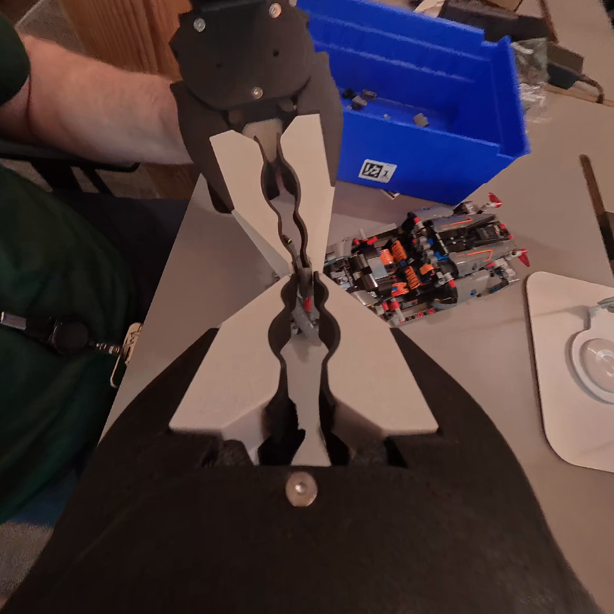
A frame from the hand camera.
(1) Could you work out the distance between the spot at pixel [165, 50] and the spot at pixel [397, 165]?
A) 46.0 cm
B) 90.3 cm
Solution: A) 46.0 cm
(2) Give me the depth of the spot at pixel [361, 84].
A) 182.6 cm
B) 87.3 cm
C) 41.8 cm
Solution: C) 41.8 cm
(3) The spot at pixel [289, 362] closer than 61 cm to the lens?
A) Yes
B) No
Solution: A) Yes
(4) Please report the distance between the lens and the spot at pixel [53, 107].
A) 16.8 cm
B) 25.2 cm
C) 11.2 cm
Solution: B) 25.2 cm
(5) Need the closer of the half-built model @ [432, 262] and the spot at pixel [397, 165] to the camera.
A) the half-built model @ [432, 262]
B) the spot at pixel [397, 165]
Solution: A) the half-built model @ [432, 262]
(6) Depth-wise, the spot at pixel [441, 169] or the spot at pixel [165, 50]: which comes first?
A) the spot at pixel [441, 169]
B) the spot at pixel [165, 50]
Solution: A) the spot at pixel [441, 169]
